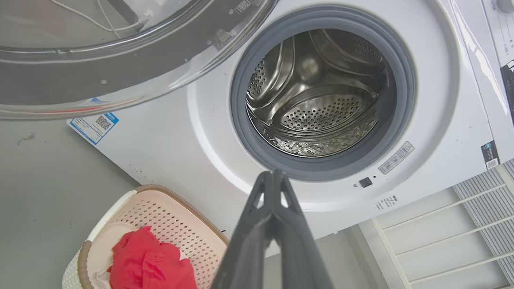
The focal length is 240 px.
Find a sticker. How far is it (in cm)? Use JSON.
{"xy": [406, 149], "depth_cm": 48.2}
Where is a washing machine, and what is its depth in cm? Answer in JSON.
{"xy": [423, 79], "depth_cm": 40.1}
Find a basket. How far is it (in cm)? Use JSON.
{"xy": [151, 207], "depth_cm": 52.1}
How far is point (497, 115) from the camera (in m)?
0.408
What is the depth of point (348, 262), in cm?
151.1
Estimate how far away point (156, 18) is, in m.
0.243
